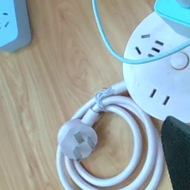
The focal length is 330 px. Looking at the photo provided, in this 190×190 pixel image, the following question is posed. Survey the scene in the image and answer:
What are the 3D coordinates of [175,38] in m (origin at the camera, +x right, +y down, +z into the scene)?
(0.065, -0.046, 0.266)

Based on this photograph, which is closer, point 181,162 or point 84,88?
point 181,162

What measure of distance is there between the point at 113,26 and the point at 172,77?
0.096 metres

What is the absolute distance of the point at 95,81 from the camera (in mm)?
332

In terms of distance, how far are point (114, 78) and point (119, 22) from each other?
0.056 metres

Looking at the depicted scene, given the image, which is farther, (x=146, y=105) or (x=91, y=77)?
(x=91, y=77)

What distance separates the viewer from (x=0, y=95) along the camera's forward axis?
399mm

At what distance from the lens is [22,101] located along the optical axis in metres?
0.379

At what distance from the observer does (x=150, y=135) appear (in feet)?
0.932

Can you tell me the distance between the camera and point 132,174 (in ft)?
0.987

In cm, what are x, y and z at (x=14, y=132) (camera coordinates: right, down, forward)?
(-9.5, 4.4, 38.0)

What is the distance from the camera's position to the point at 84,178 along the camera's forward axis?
12.51 inches

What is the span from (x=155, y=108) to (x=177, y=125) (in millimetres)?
133

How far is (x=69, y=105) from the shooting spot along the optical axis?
34.5cm

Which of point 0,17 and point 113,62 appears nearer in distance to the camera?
point 113,62

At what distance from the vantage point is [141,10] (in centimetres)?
31.6

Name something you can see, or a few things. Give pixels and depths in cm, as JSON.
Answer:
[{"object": "round socket", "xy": [186, 78], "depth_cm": 25.8}]

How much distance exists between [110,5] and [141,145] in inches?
5.71
